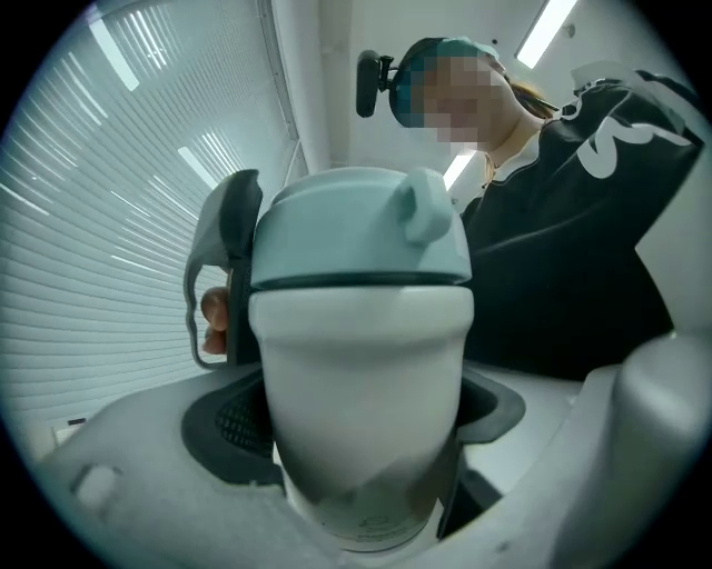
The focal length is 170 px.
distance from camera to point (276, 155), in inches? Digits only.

31.8

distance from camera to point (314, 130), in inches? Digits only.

52.9

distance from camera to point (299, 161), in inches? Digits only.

46.5

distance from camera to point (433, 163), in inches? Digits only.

88.4

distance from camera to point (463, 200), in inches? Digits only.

100.2

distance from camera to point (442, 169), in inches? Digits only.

91.9

